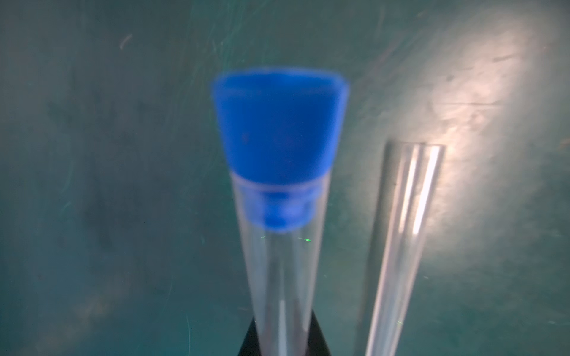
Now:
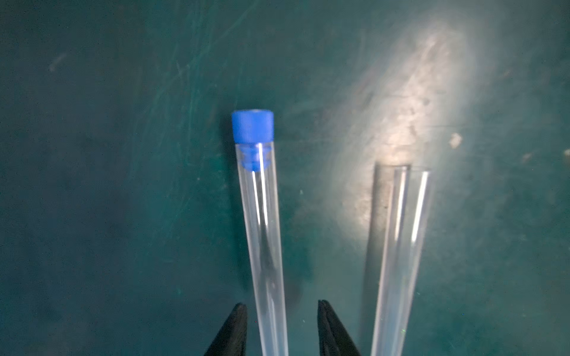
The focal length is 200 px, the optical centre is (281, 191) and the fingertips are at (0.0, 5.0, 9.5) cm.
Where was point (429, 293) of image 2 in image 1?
[438, 279]
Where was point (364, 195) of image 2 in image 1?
[375, 171]
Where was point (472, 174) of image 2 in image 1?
[497, 157]
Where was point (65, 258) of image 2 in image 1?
[121, 201]
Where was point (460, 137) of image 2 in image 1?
[485, 116]
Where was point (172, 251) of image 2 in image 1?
[199, 204]
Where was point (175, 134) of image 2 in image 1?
[208, 102]
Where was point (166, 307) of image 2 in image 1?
[192, 252]
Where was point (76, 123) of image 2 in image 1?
[135, 91]
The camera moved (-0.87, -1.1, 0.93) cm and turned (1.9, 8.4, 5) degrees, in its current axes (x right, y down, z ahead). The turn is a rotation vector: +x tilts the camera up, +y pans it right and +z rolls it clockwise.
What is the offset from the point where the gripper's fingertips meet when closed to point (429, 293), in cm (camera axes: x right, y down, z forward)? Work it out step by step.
In image 1: (438, 279)
Lens distortion: small
Corrected for the turn = (438, 279) rotated by (-1.9, -8.4, -5) degrees = (403, 266)
Disparity in y = 266 - 293 = -27 px
Pixels from centre = 266 - 191 = 75 px
Depth = (focal length × move down - pixels from centre × move ahead) / disparity = (200 × (-1.1) - 75 × 0.93) / (-27) = (-220 - 69.75) / (-27) = -289.75 / (-27) = 10.7 cm
Right of the camera ≈ 8.0 cm
Down from the camera ≈ 5.1 cm
Offset = (right, down, depth) - fingertips = (8.0, 5.1, 10.7) - (0.0, 5.0, 9.5) = (8.0, 0.1, 1.2) cm
Would the fingertips close on that exact spot? no
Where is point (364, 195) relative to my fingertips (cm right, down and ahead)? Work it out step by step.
In image 1: (375, 171)
Lens distortion: small
Corrected for the turn = (375, 171) rotated by (-1.9, -8.4, -5) degrees = (339, 172)
Disparity in x = 339 - 364 = -25 px
Pixels from centre = 339 - 281 = 58 px
Depth = (focal length × move right - pixels from centre × move ahead) / disparity = (200 × (-0.87) - 58 × 0.93) / (-25) = (-174 - 53.94) / (-25) = -227.94 / (-25) = 9.1 cm
Right of the camera = (x - centre x) × depth / focal length = (364 - 281) × 9.1 / 200 = 3.8 cm
Down from the camera = (y - centre y) × depth / focal length = (195 - 191) × 9.1 / 200 = 0.2 cm
Offset = (right, down, depth) - fingertips = (3.8, 0.2, 9.1) - (0.0, 5.0, 9.5) = (3.8, -4.8, -0.4) cm
Would the fingertips close on that exact spot? no
